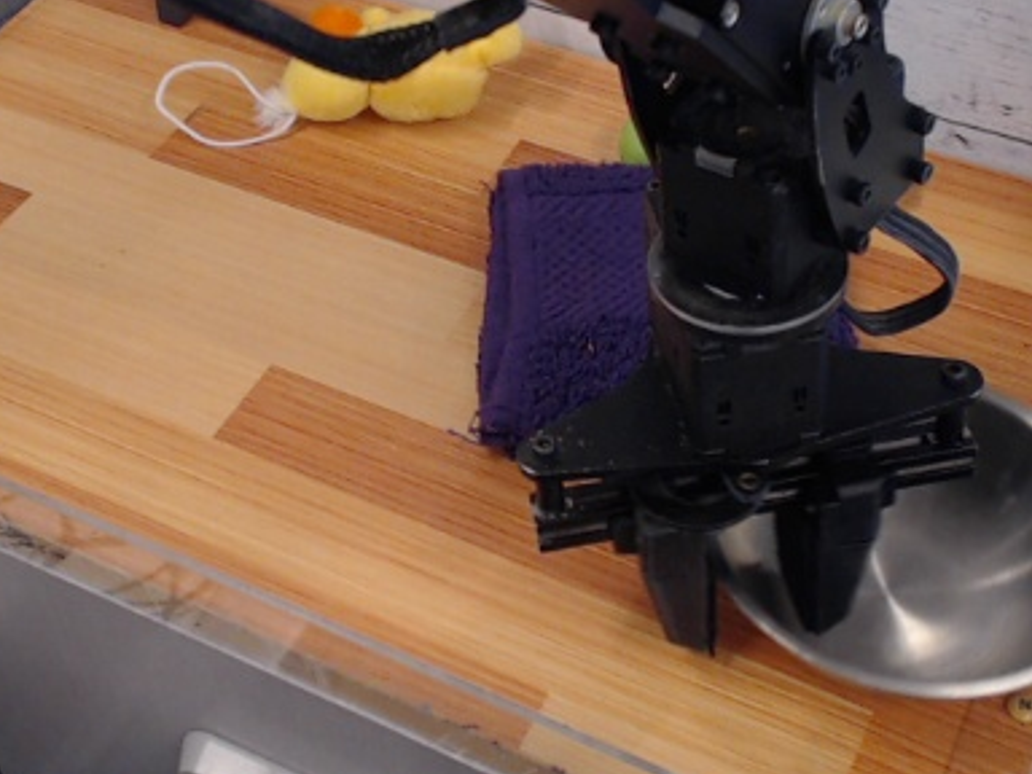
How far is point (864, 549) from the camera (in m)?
0.370
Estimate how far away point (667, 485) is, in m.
0.360
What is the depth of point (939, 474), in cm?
37.1
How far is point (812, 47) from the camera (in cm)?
26.6
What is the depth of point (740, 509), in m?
0.370
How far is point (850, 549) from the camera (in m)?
0.369
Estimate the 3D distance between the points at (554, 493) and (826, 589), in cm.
7.1
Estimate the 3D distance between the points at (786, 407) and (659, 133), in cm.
7.0
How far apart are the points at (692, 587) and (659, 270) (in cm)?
8.5
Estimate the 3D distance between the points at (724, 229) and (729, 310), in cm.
1.8
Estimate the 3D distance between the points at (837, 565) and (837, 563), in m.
0.001
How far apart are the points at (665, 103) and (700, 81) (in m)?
0.038
